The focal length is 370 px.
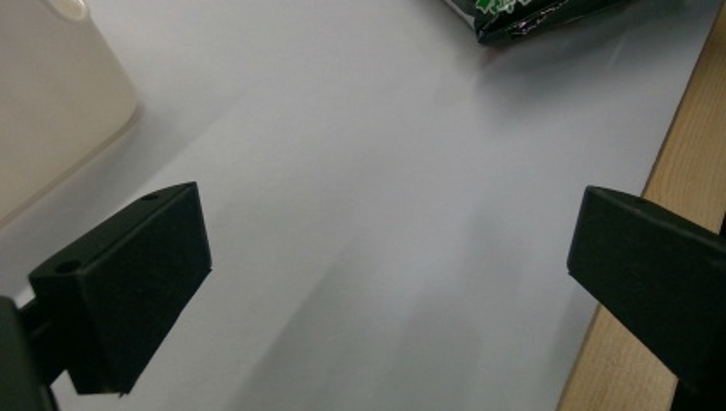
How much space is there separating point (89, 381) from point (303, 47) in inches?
7.73

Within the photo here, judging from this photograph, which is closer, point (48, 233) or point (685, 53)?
point (48, 233)

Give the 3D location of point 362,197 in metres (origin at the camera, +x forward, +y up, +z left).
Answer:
(0.154, 0.003, 0.000)

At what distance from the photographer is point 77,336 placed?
5.8 centimetres

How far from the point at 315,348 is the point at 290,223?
5.1 centimetres

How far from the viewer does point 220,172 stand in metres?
0.168

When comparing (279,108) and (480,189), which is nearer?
(480,189)

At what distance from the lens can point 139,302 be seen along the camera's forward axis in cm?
6.7

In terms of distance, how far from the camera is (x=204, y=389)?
0.119 m

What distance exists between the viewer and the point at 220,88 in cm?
20.1

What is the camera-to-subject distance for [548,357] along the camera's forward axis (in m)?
0.116

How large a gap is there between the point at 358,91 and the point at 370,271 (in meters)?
0.098

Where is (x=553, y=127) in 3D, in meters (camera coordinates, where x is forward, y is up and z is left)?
(0.166, 0.035, -0.086)

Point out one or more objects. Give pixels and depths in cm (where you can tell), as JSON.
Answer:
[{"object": "white container", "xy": [52, 103], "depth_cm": 15.0}, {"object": "packet", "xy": [531, 14]}]

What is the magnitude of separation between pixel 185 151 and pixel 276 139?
4.4 centimetres

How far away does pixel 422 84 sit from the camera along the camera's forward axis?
0.189 metres

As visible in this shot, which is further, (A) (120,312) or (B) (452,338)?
(B) (452,338)

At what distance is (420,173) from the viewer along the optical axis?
15.8 centimetres
